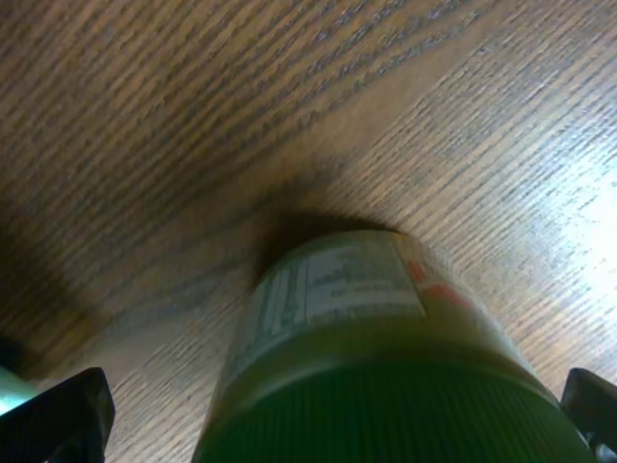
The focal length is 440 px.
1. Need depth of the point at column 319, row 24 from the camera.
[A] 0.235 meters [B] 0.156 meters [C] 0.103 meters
[C] 0.103 meters
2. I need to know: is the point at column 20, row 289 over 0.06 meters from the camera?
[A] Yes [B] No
[A] Yes
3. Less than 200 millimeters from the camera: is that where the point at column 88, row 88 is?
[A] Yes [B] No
[A] Yes
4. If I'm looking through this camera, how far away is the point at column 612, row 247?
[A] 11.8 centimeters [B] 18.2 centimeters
[A] 11.8 centimeters
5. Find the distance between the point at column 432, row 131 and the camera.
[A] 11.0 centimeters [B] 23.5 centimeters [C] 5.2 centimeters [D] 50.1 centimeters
[A] 11.0 centimeters
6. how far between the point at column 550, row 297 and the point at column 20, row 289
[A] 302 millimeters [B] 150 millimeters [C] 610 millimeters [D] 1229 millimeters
[B] 150 millimeters
